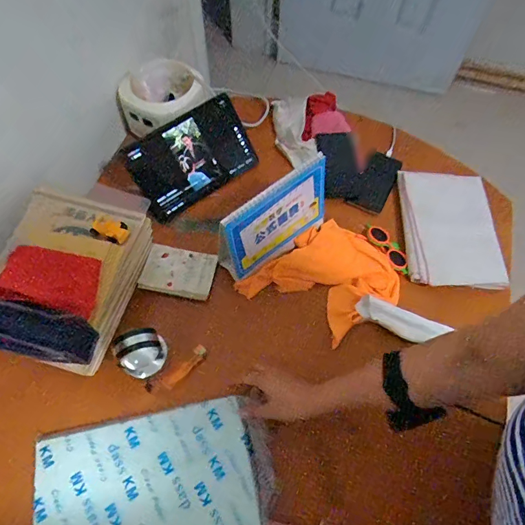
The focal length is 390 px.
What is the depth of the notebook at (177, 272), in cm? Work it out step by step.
Opposite edges: (143, 267), (213, 282)
True size ≈ 12.9 cm
Size in the image = √((213 − 143)² + (282 − 267)²) = 72 px
Depth = focal length × true size ÷ size in the image = 390 × 12.9 ÷ 72 = 69.9 cm
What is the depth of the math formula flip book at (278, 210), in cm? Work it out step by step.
Opposite edges: (218, 260), (324, 186)
True size ≈ 22.4 cm
Size in the image = √((324 − 218)² + (260 − 186)²) = 129 px
Depth = focal length × true size ÷ size in the image = 390 × 22.4 ÷ 129 = 67.7 cm
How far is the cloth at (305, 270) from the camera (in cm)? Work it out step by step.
Opposite edges: (234, 286), (399, 277)
True size ≈ 30.1 cm
Size in the image = √((399 − 234)² + (286 − 277)²) = 165 px
Depth = focal length × true size ÷ size in the image = 390 × 30.1 ÷ 165 = 71.1 cm
